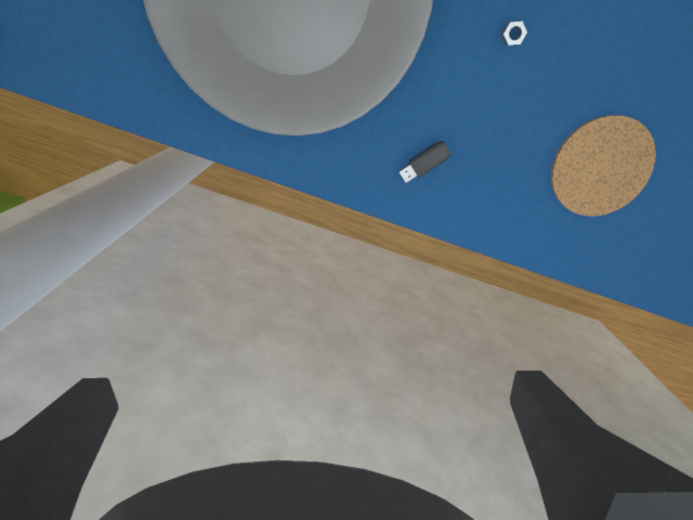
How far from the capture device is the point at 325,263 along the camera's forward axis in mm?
1165

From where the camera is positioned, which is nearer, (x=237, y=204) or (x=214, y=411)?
(x=214, y=411)

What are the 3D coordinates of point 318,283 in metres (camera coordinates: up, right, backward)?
(-0.056, -0.067, -1.052)

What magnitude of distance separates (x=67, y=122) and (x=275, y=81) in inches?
47.04

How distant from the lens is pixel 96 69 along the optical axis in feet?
1.17

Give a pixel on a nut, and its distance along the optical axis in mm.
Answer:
(520, 33), 347 mm

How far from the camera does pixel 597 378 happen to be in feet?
3.71

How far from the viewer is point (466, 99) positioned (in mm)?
371

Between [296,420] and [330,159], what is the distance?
16.35 inches

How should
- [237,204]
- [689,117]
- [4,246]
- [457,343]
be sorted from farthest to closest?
[237,204], [457,343], [4,246], [689,117]

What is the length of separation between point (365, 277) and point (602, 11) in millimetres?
879

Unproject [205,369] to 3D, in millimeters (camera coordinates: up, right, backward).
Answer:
(-168, -216, -667)

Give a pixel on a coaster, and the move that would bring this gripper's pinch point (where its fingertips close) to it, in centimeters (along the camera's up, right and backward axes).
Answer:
(603, 165), offset (12.0, 24.1, -27.5)

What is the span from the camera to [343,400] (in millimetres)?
716

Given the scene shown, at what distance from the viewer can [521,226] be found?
1.377 ft

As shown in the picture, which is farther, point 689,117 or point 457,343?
point 457,343

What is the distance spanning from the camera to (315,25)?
0.34 metres

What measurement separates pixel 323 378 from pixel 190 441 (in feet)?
0.83

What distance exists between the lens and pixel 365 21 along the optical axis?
0.34m

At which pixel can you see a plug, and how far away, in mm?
(426, 161), 383 mm
